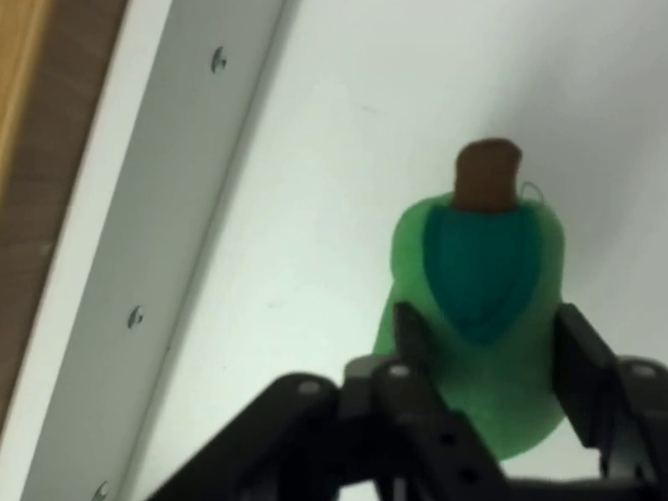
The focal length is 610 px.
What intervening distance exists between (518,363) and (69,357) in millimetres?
142

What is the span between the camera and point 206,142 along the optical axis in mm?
244

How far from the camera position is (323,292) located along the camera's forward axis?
28.0 cm

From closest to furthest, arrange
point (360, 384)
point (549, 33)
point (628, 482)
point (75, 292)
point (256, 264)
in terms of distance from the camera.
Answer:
point (628, 482), point (360, 384), point (75, 292), point (549, 33), point (256, 264)

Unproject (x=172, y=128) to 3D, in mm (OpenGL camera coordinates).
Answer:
(-54, 41, -211)

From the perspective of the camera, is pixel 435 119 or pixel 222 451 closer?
pixel 222 451

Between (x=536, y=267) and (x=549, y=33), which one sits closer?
(x=536, y=267)

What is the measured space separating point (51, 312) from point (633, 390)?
168 mm

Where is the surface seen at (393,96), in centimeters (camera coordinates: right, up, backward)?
(2.6, 6.5, -26.3)

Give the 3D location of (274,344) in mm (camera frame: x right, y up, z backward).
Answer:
(-27, -44, -287)

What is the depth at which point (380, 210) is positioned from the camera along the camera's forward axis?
0.270 m

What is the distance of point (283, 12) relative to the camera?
0.267m

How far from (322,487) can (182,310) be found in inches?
7.38

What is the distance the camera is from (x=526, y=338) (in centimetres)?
16.0

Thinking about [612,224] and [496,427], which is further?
[612,224]

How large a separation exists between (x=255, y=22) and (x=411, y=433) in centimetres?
19.4

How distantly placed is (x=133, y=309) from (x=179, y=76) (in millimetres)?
91

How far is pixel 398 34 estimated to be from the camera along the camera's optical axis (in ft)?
0.850

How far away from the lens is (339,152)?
270mm

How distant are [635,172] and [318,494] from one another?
199 millimetres

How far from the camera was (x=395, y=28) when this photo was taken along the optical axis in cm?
25.9

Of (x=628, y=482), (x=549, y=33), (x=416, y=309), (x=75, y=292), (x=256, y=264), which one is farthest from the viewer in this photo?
(x=256, y=264)

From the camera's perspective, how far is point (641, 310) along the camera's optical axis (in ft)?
0.836
